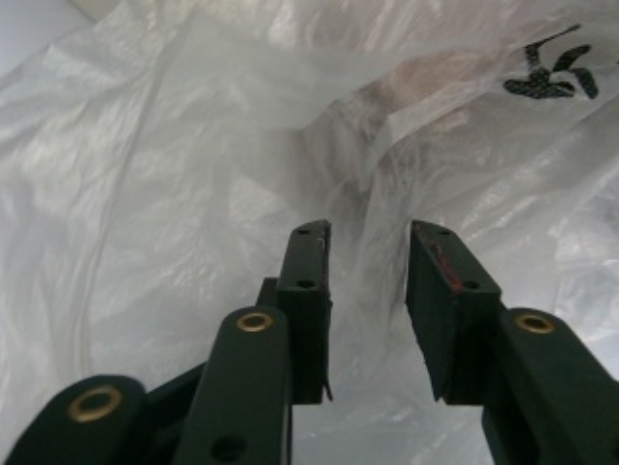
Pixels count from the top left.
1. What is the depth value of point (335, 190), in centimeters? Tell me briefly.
The range from the camera to point (335, 190) is 15.8 centimeters.
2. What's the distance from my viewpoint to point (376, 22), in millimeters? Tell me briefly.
In this image, the depth of point (376, 22) is roughly 193 millimeters.
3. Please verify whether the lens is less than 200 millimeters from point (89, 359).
Yes.
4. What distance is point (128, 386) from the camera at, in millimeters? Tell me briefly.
Measured from the camera, point (128, 386) is 61 millimeters away.
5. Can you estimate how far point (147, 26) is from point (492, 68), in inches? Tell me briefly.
distance from point (492, 68) to point (147, 26) is roughly 6.2 inches
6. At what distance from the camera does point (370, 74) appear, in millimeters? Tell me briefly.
Looking through the camera, point (370, 74) is about 176 millimeters away.
